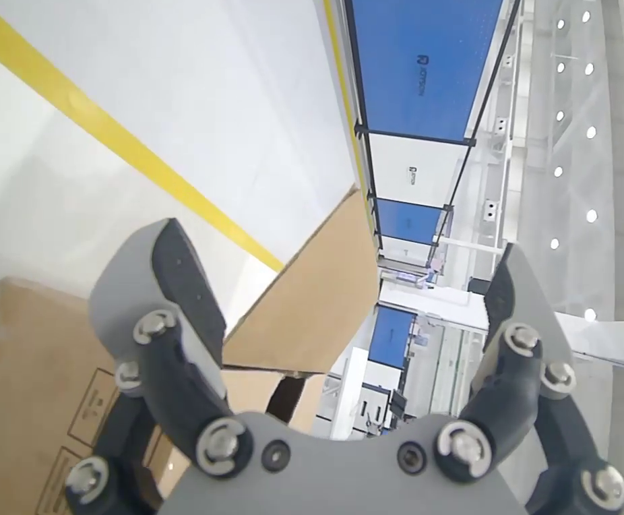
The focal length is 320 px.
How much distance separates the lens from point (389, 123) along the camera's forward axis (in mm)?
2849

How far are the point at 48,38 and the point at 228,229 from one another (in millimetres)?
968

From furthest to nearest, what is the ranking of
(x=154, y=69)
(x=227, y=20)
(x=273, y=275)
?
(x=227, y=20) > (x=154, y=69) > (x=273, y=275)

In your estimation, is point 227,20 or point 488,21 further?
point 488,21

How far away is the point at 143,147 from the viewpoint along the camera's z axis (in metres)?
1.027

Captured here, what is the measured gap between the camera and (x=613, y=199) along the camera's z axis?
428.5 cm

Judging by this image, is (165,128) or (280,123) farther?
(280,123)

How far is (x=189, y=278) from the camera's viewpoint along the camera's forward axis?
10.2 centimetres

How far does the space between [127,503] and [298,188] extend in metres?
2.210

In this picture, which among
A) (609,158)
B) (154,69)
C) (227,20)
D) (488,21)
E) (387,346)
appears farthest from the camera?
(387,346)

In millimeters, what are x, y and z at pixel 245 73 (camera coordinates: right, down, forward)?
(-298, -815, 1378)

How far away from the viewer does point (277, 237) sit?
6.877ft

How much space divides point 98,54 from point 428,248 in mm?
5090

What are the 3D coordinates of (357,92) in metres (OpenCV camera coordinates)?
(0.386, -1.417, 2.632)

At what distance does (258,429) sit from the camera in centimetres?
6.6

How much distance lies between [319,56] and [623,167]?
16.723ft

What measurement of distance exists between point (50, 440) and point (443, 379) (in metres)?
7.182

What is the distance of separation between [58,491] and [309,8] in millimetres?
2213

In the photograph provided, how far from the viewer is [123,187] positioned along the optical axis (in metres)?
0.273

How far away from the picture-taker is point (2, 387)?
183mm

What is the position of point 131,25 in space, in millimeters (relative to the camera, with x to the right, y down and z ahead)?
(-509, -643, 862)

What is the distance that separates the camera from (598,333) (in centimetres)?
393.7
